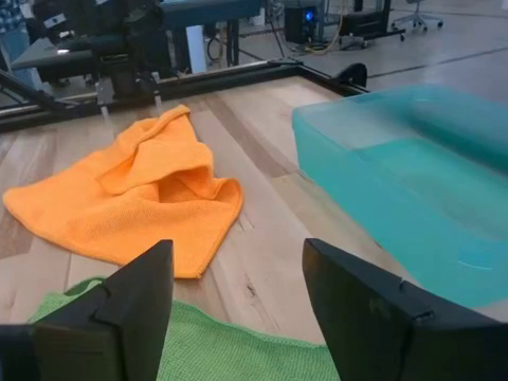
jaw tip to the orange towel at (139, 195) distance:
10.5 inches
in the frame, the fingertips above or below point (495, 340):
above
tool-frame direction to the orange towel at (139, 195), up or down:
down
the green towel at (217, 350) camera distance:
8.8 inches
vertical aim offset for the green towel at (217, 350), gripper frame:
4.7 inches down
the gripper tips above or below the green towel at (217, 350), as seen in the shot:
above
